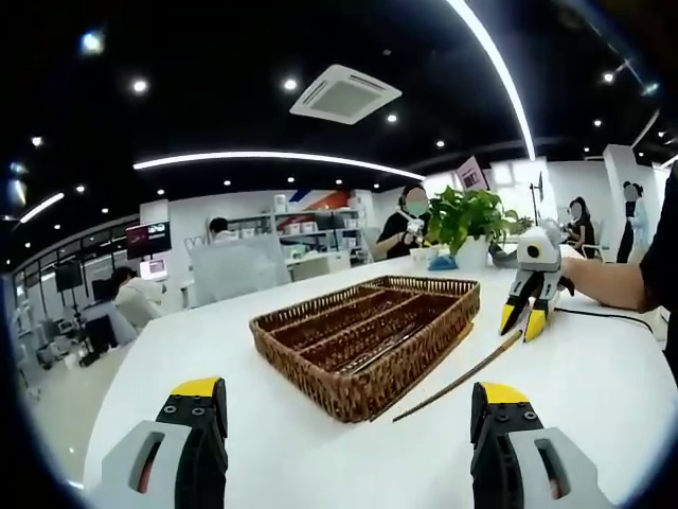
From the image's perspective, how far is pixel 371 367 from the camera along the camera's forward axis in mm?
179

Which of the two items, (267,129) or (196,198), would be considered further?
(196,198)

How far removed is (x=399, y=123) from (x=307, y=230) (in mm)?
3163

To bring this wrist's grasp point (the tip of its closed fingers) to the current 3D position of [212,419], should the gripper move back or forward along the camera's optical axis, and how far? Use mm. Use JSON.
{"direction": "back", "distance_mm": 63}

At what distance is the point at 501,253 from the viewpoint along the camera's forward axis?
70.5 cm

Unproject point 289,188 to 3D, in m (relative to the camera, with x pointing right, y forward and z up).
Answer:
(-1.622, 5.338, 2.277)

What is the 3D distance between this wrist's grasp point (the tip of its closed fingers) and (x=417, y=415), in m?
0.099

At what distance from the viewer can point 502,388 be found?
0.080m

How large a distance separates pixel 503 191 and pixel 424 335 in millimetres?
5166

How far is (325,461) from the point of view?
0.122 m

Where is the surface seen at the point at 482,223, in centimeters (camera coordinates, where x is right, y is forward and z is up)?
(45.0, 66.9, 18.4)

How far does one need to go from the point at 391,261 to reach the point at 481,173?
4.115 feet

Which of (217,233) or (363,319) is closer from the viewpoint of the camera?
(363,319)

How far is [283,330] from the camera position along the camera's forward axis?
30.6 centimetres

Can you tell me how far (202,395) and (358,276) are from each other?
884 millimetres

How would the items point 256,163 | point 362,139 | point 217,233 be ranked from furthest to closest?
point 256,163 > point 362,139 > point 217,233

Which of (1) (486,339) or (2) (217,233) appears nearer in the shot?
(1) (486,339)

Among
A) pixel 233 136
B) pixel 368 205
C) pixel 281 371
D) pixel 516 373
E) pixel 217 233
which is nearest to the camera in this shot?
pixel 516 373

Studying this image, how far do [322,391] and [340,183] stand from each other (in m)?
6.043

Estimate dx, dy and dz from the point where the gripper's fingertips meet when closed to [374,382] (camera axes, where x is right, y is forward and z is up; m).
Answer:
(0.022, 0.055, -0.041)

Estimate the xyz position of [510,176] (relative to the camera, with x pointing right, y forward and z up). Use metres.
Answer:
(3.406, 3.621, 2.157)

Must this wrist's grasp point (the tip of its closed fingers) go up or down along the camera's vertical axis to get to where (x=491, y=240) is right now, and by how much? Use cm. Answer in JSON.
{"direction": "up", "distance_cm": 18.5}

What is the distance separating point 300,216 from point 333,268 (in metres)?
2.767

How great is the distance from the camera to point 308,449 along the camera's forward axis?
136mm

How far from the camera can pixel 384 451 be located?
128 mm

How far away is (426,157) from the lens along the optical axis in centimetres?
423.0

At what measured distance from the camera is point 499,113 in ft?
7.332
